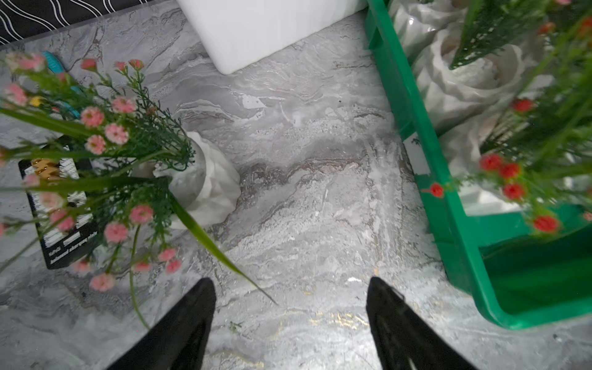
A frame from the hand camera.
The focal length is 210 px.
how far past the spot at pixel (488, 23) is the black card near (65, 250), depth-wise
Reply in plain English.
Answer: 6.2 cm behind.
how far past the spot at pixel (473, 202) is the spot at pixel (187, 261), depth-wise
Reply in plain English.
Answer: 5.1 cm behind.
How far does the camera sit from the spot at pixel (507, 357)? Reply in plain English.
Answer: The spot at pixel (507, 357) sits about 20.7 cm away.
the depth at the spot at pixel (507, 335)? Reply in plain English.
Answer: Close to 21.2 cm.
